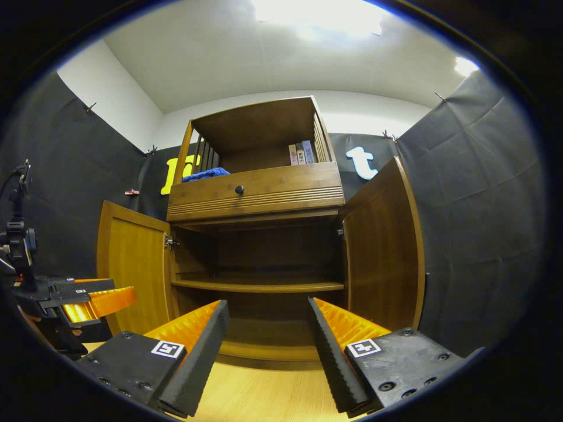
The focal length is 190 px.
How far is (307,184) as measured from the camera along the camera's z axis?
511mm

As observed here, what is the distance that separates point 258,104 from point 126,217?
0.706 meters

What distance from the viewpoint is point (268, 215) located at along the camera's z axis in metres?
0.510

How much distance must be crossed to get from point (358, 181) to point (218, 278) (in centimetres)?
99.2

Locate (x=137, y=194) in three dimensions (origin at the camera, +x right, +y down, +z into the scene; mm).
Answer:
(-948, -134, 976)

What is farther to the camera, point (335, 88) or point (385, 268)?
point (335, 88)

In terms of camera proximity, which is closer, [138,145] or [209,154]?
[209,154]

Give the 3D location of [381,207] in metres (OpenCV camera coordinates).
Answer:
(0.161, -0.007, 0.272)

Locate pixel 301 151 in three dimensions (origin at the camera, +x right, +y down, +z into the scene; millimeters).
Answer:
(95, -315, 836)

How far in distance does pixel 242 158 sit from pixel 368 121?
1412 mm

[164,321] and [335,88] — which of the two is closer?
[164,321]

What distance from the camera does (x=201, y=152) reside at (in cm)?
86.5

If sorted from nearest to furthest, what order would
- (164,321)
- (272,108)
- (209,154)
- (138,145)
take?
1. (164,321)
2. (272,108)
3. (209,154)
4. (138,145)

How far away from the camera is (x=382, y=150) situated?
3.886 feet

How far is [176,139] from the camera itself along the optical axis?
1611 mm

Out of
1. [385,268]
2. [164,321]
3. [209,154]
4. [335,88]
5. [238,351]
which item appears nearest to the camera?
[385,268]

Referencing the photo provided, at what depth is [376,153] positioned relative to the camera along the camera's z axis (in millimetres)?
1174

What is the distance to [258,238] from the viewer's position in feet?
2.707

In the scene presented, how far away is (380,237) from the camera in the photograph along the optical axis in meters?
0.280

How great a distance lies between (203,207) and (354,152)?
3.525ft

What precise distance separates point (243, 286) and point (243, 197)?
0.299 m

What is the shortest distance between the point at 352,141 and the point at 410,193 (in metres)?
1.238

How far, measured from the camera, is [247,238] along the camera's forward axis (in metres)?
0.829
